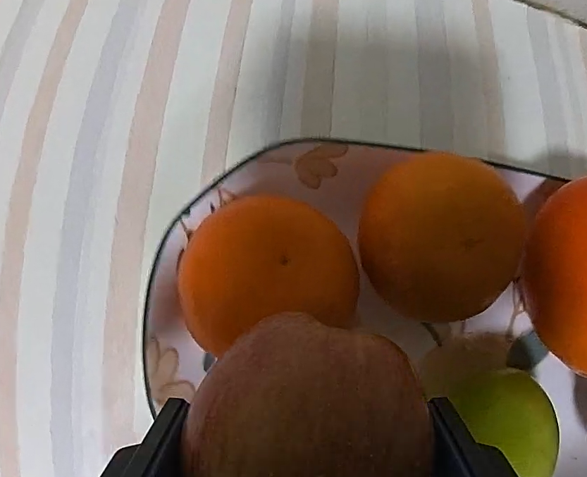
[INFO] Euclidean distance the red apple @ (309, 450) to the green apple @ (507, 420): 9.4 centimeters
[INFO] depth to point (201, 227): 14.1 centimeters
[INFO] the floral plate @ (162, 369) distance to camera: 15.3 centimeters
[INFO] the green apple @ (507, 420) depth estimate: 13.0 centimeters
